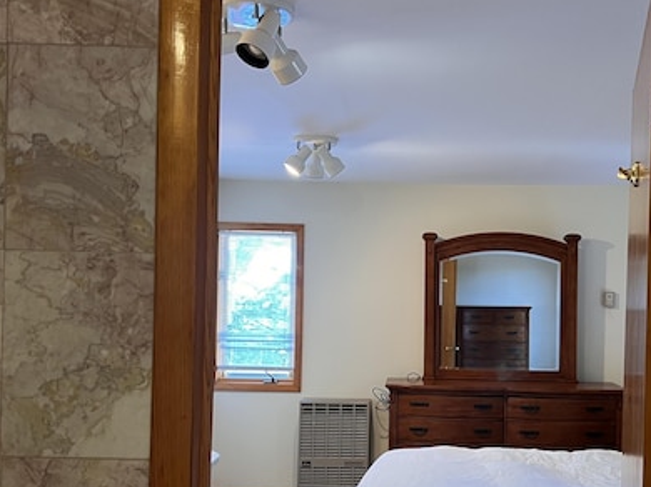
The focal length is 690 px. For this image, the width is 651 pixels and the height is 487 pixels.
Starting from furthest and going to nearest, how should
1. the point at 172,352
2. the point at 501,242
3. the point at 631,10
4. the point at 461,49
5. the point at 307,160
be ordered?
the point at 501,242 > the point at 307,160 > the point at 461,49 > the point at 631,10 > the point at 172,352

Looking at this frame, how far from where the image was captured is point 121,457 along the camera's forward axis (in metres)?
1.03

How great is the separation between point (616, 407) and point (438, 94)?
2.63 metres

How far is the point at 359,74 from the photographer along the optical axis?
9.48ft

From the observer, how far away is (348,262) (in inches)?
205

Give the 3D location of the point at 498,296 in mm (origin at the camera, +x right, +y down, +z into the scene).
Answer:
(1269, 385, 4950)

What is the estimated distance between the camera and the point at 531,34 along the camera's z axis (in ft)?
7.84

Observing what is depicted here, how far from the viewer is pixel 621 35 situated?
7.71 ft

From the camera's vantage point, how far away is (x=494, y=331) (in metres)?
4.92

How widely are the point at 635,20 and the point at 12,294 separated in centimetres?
205

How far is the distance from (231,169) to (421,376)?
2033 mm

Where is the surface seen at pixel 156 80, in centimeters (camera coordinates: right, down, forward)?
(-24, -24, 107)

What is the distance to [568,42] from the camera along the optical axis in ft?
8.00

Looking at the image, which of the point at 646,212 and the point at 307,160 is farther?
the point at 307,160

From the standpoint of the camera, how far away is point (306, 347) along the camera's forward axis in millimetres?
5197

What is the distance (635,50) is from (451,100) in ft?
2.89

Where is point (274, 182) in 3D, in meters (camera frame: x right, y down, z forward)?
(-0.37, -0.45, 5.32)

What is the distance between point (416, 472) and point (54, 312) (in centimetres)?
235

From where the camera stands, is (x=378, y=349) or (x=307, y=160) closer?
(x=307, y=160)

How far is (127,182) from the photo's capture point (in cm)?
106

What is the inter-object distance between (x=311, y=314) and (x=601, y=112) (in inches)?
106

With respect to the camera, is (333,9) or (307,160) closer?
(333,9)

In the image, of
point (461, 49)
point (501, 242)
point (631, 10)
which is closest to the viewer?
point (631, 10)
